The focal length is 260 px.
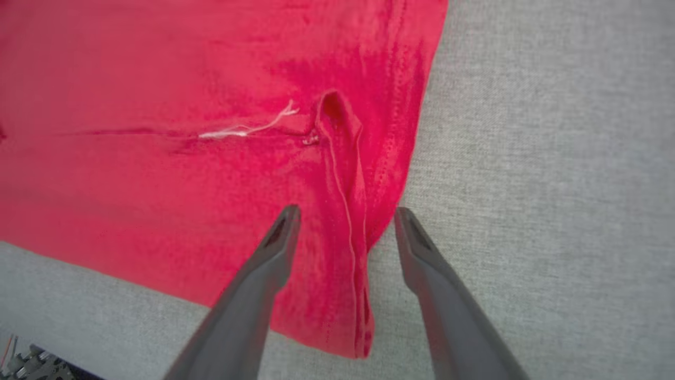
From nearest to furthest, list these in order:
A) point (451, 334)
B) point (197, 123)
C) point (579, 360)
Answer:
1. point (451, 334)
2. point (579, 360)
3. point (197, 123)

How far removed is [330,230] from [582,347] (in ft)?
0.392

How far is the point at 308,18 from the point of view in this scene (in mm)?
137

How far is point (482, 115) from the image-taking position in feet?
0.393

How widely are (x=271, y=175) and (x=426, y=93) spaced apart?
87mm

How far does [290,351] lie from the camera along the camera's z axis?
12.8 centimetres

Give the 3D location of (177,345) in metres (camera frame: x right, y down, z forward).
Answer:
(-0.089, 0.088, 0.143)

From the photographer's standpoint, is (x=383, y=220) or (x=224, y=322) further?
(x=383, y=220)

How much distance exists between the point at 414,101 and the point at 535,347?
12.0 centimetres

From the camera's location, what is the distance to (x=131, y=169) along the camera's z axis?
5.82 inches

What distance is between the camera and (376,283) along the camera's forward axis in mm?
121

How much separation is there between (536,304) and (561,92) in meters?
0.097

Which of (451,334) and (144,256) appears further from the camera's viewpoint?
(144,256)

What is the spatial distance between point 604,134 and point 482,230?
0.228 ft

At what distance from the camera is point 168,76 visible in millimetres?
151

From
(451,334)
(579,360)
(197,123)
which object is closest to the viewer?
(451,334)

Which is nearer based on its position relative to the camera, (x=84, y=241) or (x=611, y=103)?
(x=611, y=103)

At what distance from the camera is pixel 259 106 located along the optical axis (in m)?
0.136

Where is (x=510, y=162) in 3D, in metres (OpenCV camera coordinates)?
(0.078, -0.012, 0.115)

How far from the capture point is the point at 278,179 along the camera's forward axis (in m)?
0.131

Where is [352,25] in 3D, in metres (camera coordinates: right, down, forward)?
(0.008, -0.082, 0.128)

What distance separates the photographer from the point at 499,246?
113 mm

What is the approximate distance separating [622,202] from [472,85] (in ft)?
0.269
